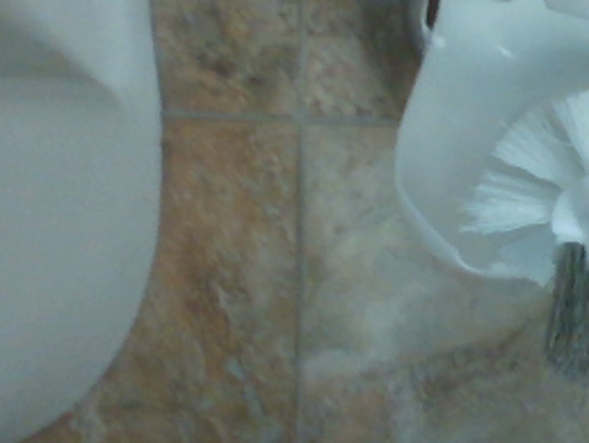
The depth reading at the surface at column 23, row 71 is 0.690 meters.
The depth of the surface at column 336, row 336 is 0.731 meters.
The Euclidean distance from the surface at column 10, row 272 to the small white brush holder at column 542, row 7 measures 0.279 meters.
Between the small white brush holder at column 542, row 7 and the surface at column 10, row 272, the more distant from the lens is the surface at column 10, row 272.
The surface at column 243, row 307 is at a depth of 0.739 meters.
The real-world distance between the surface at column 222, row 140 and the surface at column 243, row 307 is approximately 0.089 meters.
